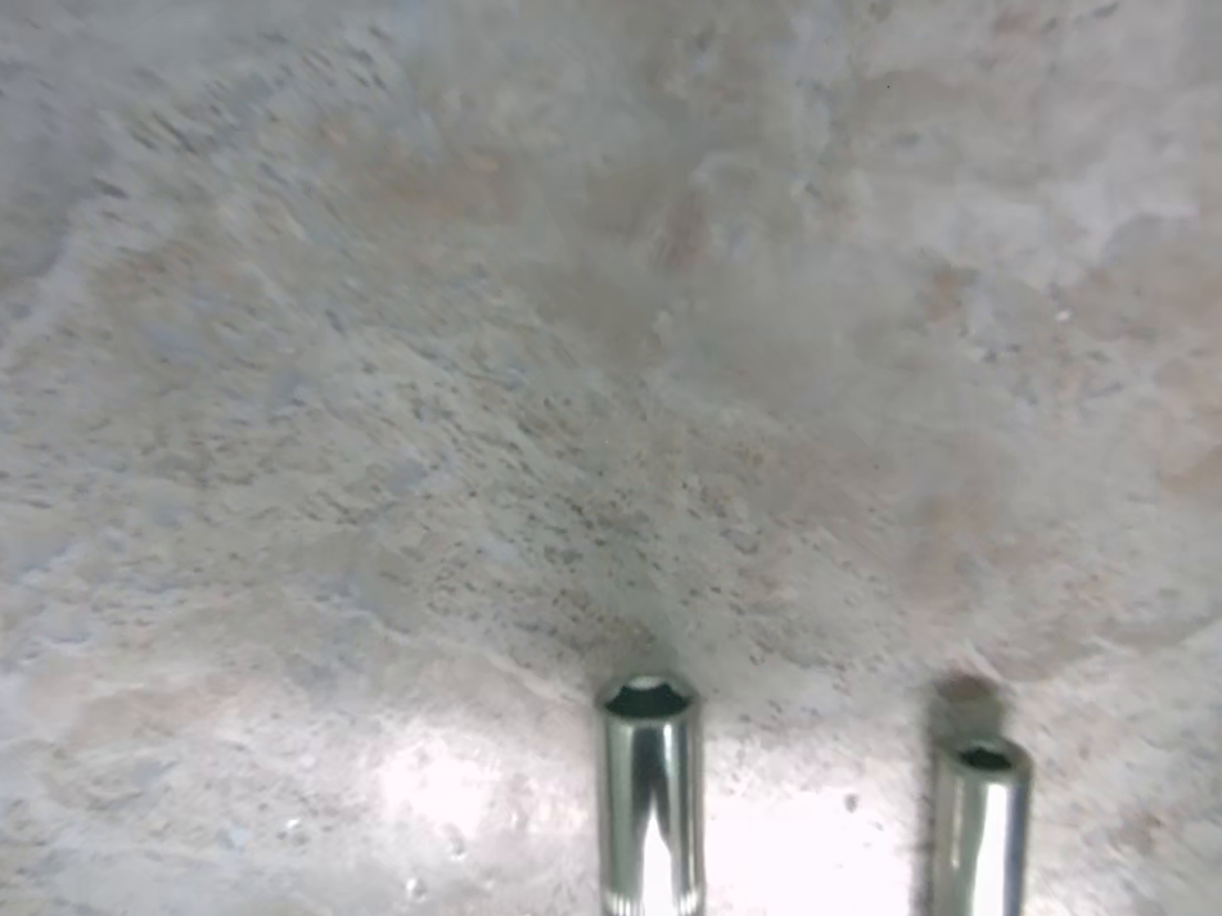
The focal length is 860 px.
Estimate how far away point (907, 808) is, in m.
0.124
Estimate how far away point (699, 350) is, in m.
0.109
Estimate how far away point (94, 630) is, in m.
0.121
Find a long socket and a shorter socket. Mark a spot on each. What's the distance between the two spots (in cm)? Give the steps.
Long socket: pixel (652, 861), depth ≈ 12.2 cm
Shorter socket: pixel (978, 912), depth ≈ 11.5 cm
Gap across the image ≈ 4.4 cm
Depth gap = 12.2 - 11.5 = 0.7 cm
Total distance = √(gap across the image² + depth gap²) = √(4.4² + 0.7²) = 4.5 cm
